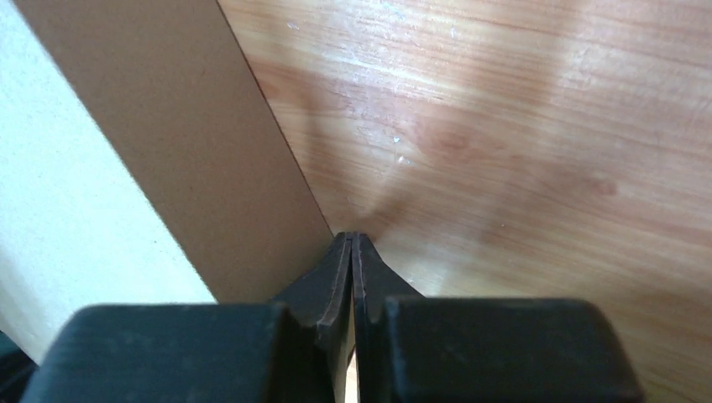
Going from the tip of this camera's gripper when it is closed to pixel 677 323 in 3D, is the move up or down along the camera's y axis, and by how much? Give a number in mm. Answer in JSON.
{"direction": "down", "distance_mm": 24}

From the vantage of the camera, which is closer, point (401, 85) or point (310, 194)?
point (401, 85)

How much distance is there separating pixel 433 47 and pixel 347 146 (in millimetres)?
46

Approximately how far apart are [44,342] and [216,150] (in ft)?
0.634

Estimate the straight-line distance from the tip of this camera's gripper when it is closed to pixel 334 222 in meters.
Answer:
0.009

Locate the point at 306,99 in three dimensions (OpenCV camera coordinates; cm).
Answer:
(-1.6, -3.6, 13.0)

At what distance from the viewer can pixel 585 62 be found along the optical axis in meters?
0.095

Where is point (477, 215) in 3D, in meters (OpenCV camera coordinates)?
(0.045, 0.006, 0.128)

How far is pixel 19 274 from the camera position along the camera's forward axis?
0.549 feet

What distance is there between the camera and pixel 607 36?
9.1 centimetres

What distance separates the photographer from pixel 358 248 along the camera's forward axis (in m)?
0.123

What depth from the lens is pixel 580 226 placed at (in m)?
0.117

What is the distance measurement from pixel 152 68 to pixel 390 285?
8.5cm

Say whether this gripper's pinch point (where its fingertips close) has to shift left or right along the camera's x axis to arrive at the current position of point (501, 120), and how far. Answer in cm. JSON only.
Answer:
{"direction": "right", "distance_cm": 5.2}

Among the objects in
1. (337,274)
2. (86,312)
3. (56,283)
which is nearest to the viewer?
(86,312)

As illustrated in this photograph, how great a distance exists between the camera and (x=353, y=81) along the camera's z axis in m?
0.121

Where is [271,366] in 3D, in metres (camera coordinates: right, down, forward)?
(-0.007, 0.015, 0.033)

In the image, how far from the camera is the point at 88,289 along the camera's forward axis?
0.453 ft

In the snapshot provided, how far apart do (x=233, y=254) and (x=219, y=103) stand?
4.8 centimetres

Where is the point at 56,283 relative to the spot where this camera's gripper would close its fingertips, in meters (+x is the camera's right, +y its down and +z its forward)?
(-0.118, 0.017, 0.000)

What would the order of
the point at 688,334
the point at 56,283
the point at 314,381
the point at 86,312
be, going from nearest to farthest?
the point at 86,312
the point at 314,381
the point at 688,334
the point at 56,283

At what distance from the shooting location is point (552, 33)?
9.5 centimetres

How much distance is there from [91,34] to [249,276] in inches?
3.00

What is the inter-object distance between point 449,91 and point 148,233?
0.097 m

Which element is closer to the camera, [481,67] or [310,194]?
[481,67]

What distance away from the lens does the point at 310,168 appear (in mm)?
145
